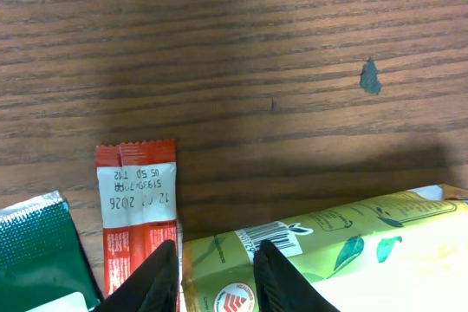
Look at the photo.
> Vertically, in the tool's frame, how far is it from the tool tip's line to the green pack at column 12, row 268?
22 millimeters down
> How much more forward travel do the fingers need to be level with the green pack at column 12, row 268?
14 millimeters
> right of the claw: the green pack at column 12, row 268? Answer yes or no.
no
